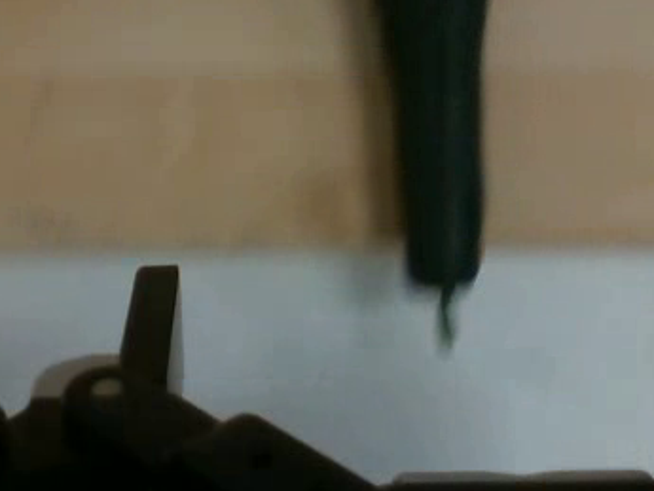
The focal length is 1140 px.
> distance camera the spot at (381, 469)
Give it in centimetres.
Maybe 29.3 cm.
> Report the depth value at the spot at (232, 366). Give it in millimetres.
Around 293 mm.
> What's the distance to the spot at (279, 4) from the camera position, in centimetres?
30.0 cm.
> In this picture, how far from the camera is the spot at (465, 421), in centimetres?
Around 29.5 cm.
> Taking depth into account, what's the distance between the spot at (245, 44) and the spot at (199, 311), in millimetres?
Straight line: 71 mm.
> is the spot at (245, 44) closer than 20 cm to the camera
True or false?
False.
